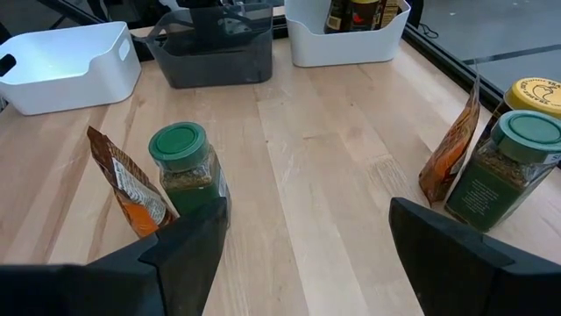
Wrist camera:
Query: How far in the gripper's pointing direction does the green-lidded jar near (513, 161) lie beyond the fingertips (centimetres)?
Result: 9.6
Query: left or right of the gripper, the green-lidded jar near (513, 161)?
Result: right
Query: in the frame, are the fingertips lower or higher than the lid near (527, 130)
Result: lower
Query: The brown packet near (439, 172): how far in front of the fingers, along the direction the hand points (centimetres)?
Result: 14.6
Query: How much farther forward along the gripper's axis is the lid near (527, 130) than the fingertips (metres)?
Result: 0.100
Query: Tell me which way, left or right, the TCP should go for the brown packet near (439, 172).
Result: right
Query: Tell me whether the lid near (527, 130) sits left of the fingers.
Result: no
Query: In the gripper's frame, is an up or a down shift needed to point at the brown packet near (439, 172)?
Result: down
